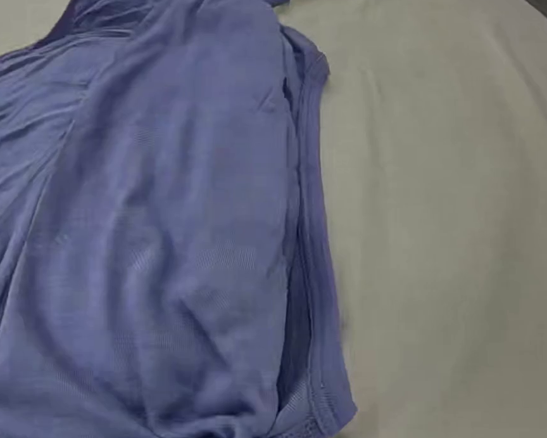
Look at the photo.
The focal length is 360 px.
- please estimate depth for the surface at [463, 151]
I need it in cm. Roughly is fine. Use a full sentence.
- The surface at [463, 151] appears at a camera distance of 21 centimetres.
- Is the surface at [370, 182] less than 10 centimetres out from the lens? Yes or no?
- no
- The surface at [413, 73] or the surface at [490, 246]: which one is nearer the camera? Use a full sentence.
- Between the surface at [413, 73] and the surface at [490, 246], the lens is nearest to the surface at [490, 246].
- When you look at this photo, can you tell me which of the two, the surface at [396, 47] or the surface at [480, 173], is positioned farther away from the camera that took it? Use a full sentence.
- Of the surface at [396, 47] and the surface at [480, 173], the more remote from the camera is the surface at [396, 47].
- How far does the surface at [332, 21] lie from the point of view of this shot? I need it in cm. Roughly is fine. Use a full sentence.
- The surface at [332, 21] has a depth from the camera of 31 centimetres.
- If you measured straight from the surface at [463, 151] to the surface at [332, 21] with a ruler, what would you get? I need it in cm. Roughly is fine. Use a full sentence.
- The surface at [332, 21] lies at a distance from the surface at [463, 151] of about 19 centimetres.
